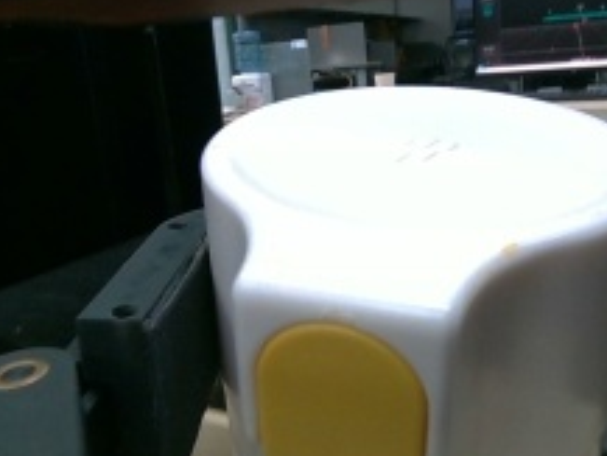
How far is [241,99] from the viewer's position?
455.6cm

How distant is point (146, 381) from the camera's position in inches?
3.03

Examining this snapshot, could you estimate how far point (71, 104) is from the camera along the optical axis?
4.394 ft

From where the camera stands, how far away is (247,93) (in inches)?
179.04

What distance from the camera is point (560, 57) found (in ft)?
6.00

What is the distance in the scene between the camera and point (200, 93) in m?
1.44

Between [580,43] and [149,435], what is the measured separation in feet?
6.66

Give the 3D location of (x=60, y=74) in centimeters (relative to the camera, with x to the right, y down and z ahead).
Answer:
(-51.2, -32.7, 132.1)

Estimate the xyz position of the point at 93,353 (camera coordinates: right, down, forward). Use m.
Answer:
(-0.026, 0.015, 0.078)

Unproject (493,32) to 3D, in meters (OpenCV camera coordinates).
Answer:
(0.611, -0.630, 1.889)

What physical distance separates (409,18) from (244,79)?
2.81 metres

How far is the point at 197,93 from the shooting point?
144.1 cm

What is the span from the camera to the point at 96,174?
1.39 m

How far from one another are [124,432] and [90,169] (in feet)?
4.53

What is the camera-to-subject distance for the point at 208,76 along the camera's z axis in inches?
57.22
